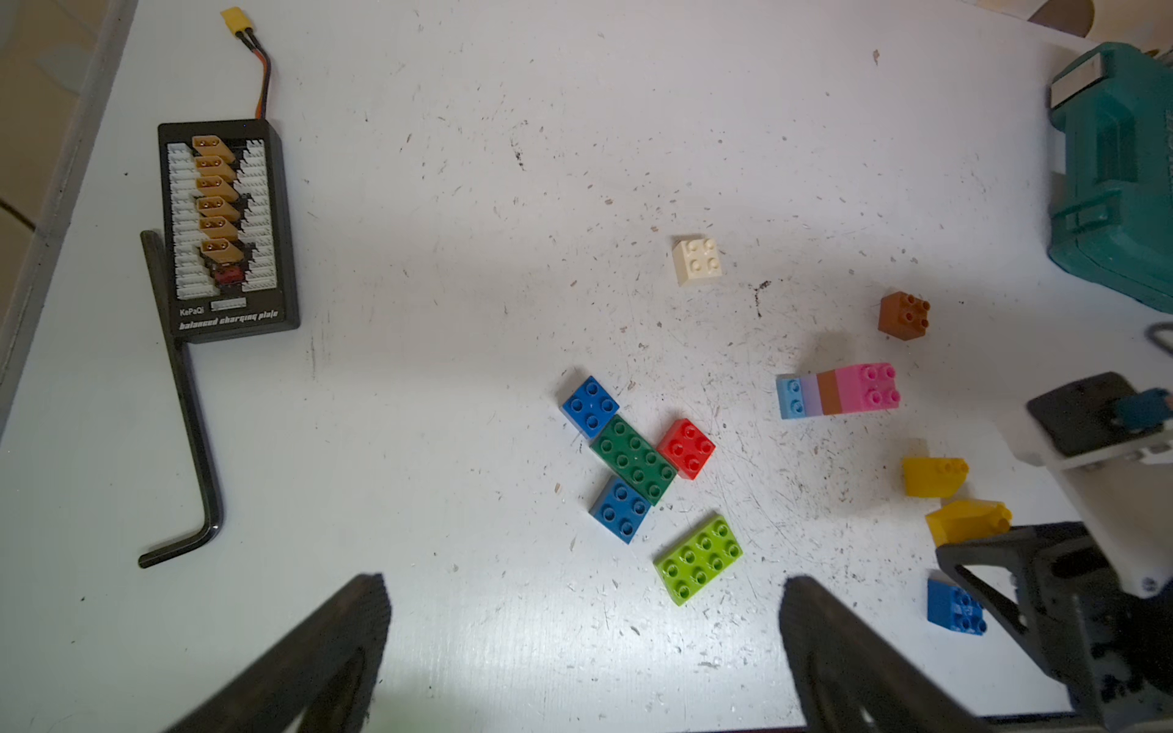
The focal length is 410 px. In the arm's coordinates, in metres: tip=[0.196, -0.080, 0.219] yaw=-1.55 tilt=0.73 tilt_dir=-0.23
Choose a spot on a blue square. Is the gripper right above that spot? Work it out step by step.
Blue square: at (588, 408)
Going straight down, the gripper lands at: (522, 510)
Offset right in the image ≈ 0.045 m
Offset up in the image ≈ 0.067 m
Image right, in the arm's axes = (cos(yaw), sin(yaw)) = (cos(-1.55), sin(-1.55)) = (0.021, -1.000)
Image up, in the arm's axes = (-sin(yaw), cos(yaw)) = (1.000, 0.021)
Move = offset right × image right + offset up × image up = 0.045 × (0.021, -1.000) + 0.067 × (1.000, 0.021) = (0.068, -0.044) m
Target = tip + move = (0.196, -0.080) + (0.068, -0.044) = (0.264, -0.124) m
Length of the move = √(0.068² + (-0.044)²) = 0.081 m
Lined up (within 0.02 m)? 0.081 ≥ 0.02, so no
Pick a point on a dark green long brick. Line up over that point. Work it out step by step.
Dark green long brick: at (621, 446)
Going straight down, the gripper lands at: (522, 510)
Offset right in the image ≈ 0.072 m
Offset up in the image ≈ 0.042 m
Image right, in the arm's axes = (cos(yaw), sin(yaw)) = (cos(-1.55), sin(-1.55)) = (0.021, -1.000)
Image up, in the arm's axes = (-sin(yaw), cos(yaw)) = (1.000, 0.021)
Move = offset right × image right + offset up × image up = 0.072 × (0.021, -1.000) + 0.042 × (1.000, 0.021) = (0.044, -0.071) m
Target = tip + move = (0.196, -0.080) + (0.044, -0.071) = (0.240, -0.151) m
Length of the move = √(0.044² + (-0.071)²) = 0.084 m
Lined up before the move (within 0.02 m)? 0.084 ≥ 0.02, so no
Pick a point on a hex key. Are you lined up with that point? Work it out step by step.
Hex key: at (153, 242)
Going straight down, the gripper lands at: (522, 510)
Offset right in the image ≈ -0.253 m
Offset up in the image ≈ 0.169 m
Image right, in the arm's axes = (cos(yaw), sin(yaw)) = (cos(-1.55), sin(-1.55)) = (0.021, -1.000)
Image up, in the arm's axes = (-sin(yaw), cos(yaw)) = (1.000, 0.021)
Move = offset right × image right + offset up × image up = -0.253 × (0.021, -1.000) + 0.169 × (1.000, 0.021) = (0.164, 0.257) m
Target = tip + move = (0.196, -0.080) + (0.164, 0.257) = (0.360, 0.177) m
Length of the move = √(0.164² + 0.257²) = 0.305 m
Lined up (within 0.02 m)? 0.305 ≥ 0.02, so no
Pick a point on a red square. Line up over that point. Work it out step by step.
Red square: at (686, 446)
Going straight down, the gripper lands at: (522, 510)
Offset right in the image ≈ 0.120 m
Offset up in the image ≈ 0.042 m
Image right, in the arm's axes = (cos(yaw), sin(yaw)) = (cos(-1.55), sin(-1.55)) = (0.021, -1.000)
Image up, in the arm's axes = (-sin(yaw), cos(yaw)) = (1.000, 0.021)
Move = offset right × image right + offset up × image up = 0.120 × (0.021, -1.000) + 0.042 × (1.000, 0.021) = (0.045, -0.119) m
Target = tip + move = (0.196, -0.080) + (0.045, -0.119) = (0.241, -0.199) m
Length of the move = √(0.045² + (-0.119)²) = 0.127 m
Lined up before the move (within 0.02 m)? 0.127 ≥ 0.02, so no
